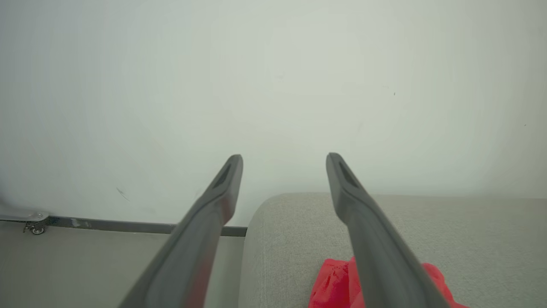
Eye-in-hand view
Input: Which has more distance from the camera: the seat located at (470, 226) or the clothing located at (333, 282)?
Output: The seat is the more distant one.
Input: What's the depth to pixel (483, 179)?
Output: Looks like 76.9 cm.
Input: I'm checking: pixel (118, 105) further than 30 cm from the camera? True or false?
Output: true
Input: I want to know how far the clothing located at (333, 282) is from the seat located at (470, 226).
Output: ~41.1 cm
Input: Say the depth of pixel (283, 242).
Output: Looks like 39.8 cm.
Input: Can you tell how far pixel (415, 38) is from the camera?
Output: Depth: 55.7 cm.
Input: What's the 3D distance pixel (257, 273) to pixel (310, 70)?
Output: 52.9 cm
